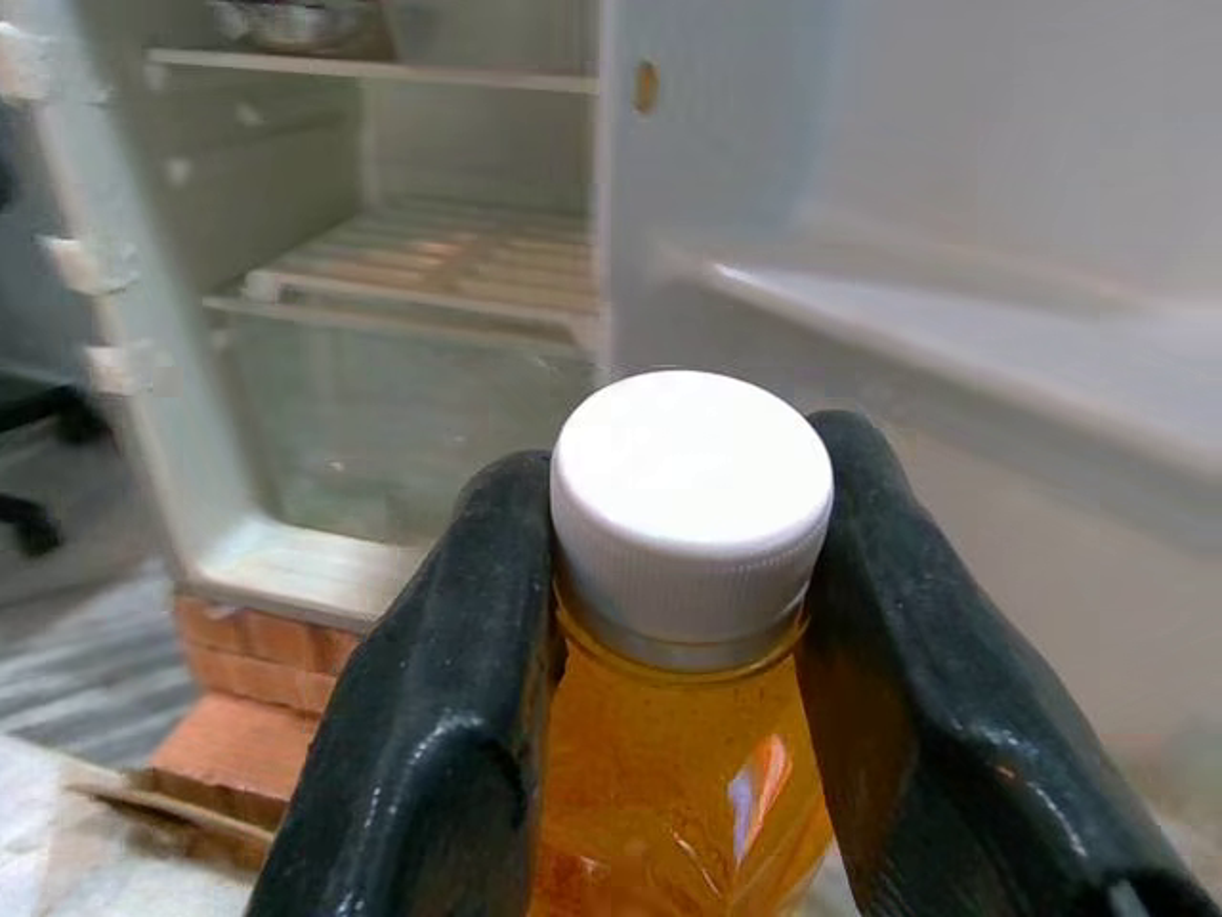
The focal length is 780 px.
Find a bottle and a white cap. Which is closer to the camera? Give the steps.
Bottle: pixel (684, 807), depth ~ 9.4 cm
White cap: pixel (690, 478), depth ~ 7.3 cm
Depths: 7.3 < 9.4
Answer: white cap
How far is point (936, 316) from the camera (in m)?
0.241
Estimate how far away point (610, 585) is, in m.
0.071
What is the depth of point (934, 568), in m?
0.065
